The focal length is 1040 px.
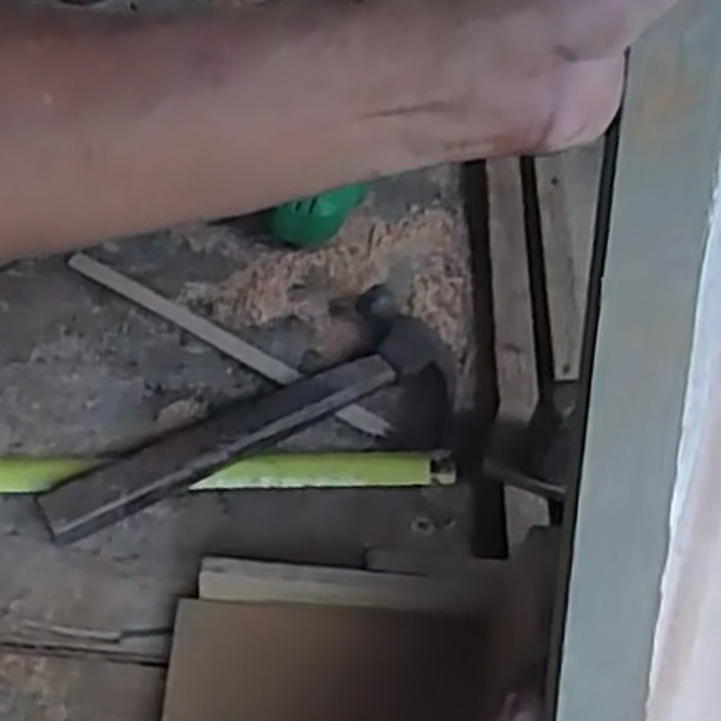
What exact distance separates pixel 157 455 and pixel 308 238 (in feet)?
0.635

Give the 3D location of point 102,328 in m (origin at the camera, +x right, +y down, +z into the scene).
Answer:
(-0.172, -0.021, 0.678)

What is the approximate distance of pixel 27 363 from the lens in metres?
0.658

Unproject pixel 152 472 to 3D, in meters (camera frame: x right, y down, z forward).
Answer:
(-0.120, 0.064, 0.588)

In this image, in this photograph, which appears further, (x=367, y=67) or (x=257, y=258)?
(x=257, y=258)

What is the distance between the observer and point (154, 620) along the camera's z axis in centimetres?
56.4

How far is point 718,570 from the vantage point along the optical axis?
372mm

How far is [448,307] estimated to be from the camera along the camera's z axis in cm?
70.9

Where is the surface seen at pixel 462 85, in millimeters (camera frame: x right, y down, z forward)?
(29, -80, 310)

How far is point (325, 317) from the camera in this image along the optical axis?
0.697m

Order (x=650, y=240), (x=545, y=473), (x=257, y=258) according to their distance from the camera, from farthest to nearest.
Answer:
(x=257, y=258) → (x=545, y=473) → (x=650, y=240)

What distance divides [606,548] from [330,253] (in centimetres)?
38.9

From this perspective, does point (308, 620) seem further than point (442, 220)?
No

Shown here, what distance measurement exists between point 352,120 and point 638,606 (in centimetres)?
19.3

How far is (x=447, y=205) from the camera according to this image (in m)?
0.761

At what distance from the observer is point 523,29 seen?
0.993 ft

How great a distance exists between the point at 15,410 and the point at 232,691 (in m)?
0.232

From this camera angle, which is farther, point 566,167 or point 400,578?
point 566,167

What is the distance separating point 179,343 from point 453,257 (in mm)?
197

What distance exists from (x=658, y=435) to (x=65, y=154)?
21.2 centimetres

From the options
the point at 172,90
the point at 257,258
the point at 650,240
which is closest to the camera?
the point at 172,90

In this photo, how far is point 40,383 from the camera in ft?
2.139

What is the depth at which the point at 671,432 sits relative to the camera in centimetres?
36.1
